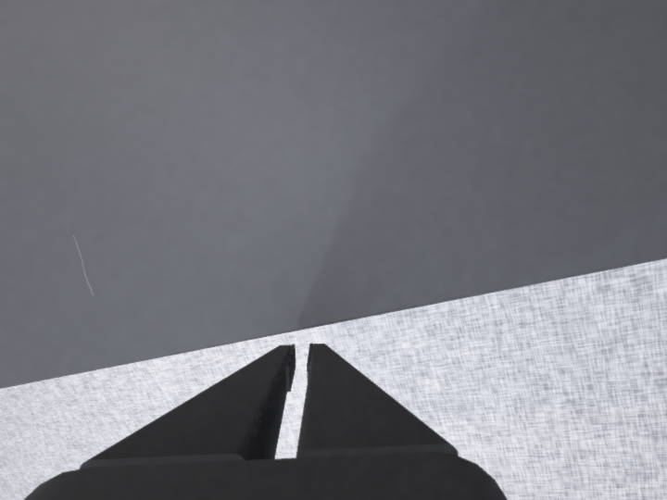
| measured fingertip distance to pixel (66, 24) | 166mm. |
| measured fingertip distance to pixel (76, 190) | 132mm. |
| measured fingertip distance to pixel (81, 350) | 139mm. |
